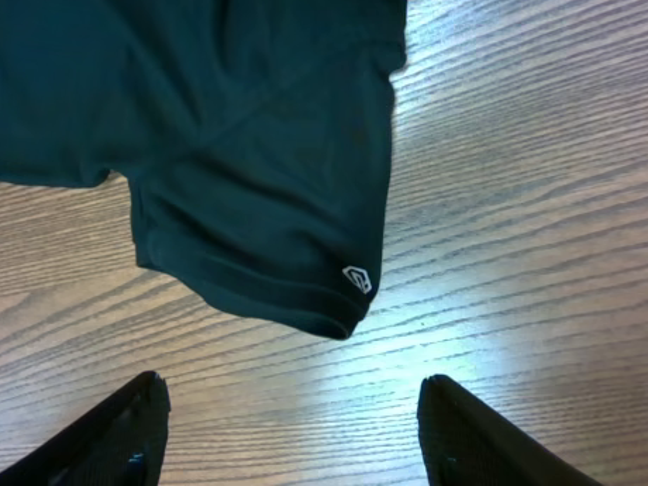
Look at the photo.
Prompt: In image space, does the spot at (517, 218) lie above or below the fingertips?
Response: above

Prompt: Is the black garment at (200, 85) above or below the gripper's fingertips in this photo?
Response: above

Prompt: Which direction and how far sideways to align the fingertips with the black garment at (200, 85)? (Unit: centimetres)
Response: left by 4.8 centimetres

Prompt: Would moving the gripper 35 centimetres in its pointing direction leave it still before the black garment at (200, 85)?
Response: no

